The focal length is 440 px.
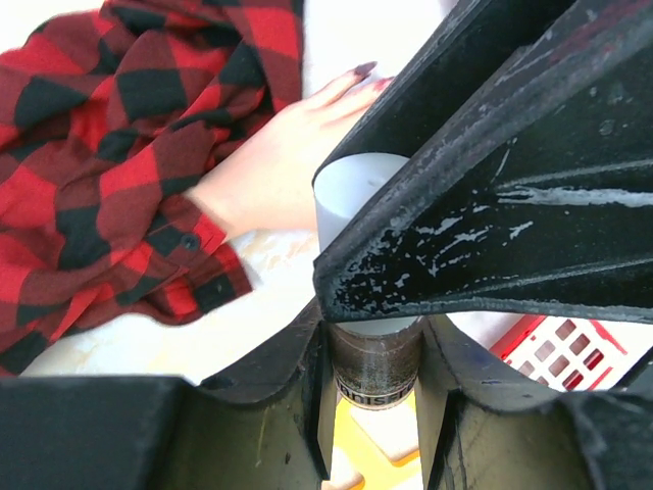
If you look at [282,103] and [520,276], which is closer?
[520,276]

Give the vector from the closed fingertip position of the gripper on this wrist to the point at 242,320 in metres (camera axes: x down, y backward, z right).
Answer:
(0.039, -0.202, -0.080)

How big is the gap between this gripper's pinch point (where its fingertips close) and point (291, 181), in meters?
0.166

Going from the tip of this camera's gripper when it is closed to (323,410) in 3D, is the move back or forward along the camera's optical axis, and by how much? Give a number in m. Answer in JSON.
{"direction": "back", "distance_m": 0.049}

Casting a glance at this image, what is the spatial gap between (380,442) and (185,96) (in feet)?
0.921

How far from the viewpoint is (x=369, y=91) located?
0.312 metres

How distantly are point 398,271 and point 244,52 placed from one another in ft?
0.966

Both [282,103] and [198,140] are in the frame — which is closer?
[198,140]

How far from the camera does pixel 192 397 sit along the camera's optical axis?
4.0 centimetres

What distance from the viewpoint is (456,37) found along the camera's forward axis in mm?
77

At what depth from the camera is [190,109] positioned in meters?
0.296

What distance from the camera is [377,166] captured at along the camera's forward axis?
86 millimetres

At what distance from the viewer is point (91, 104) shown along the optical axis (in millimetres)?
312

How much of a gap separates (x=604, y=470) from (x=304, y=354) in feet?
0.219

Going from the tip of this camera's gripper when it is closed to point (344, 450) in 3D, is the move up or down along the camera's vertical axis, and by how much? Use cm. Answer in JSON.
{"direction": "down", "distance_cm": 13.0}

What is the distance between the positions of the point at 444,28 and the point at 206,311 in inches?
11.40

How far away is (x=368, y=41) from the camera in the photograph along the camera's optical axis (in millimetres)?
381

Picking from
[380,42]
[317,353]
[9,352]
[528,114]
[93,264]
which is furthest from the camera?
[380,42]

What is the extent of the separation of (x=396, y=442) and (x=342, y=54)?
1.048 feet

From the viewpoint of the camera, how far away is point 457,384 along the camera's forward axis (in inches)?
2.81

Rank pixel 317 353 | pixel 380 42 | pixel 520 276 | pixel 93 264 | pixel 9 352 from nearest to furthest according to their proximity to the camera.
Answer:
pixel 520 276 → pixel 317 353 → pixel 93 264 → pixel 9 352 → pixel 380 42

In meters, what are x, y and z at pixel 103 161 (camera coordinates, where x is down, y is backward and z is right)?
(-0.050, -0.280, -0.133)

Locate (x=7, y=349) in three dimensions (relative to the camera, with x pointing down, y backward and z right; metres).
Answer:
(0.069, -0.310, -0.207)

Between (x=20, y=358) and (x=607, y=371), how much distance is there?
15.84 inches

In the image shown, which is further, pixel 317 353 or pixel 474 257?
pixel 317 353

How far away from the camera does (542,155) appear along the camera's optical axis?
5.9cm

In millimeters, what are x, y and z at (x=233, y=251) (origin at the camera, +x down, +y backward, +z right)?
(5, -356, -72)
